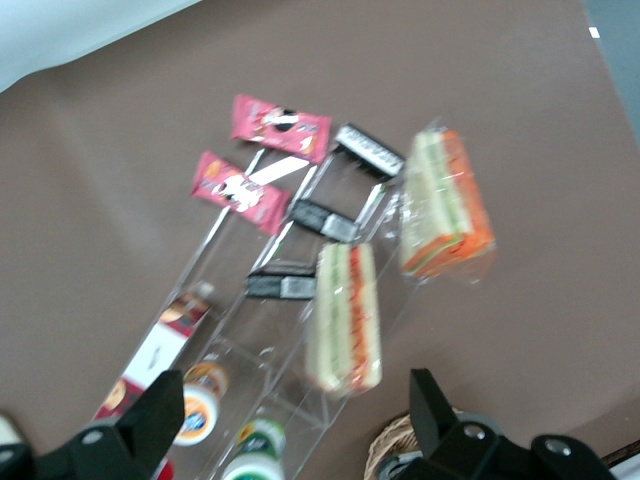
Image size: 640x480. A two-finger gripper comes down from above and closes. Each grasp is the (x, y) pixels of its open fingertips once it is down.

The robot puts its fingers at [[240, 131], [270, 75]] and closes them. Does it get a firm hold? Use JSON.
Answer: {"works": false, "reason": "finger_hits_object"}

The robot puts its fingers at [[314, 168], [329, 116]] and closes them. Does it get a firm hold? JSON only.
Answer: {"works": false, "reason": "off_balance"}

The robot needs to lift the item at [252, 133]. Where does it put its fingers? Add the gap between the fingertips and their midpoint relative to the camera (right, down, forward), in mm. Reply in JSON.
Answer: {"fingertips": [[273, 158], [286, 106]], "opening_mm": 70, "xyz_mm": [-58, -142, 506]}

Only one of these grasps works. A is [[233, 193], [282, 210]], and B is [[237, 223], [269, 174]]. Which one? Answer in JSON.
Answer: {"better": "B", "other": "finger_hits_object"}

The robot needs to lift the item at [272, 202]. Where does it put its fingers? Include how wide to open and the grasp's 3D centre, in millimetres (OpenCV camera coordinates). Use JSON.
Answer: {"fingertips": [[231, 217], [254, 170]], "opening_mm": 69, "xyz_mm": [-108, -62, 508]}

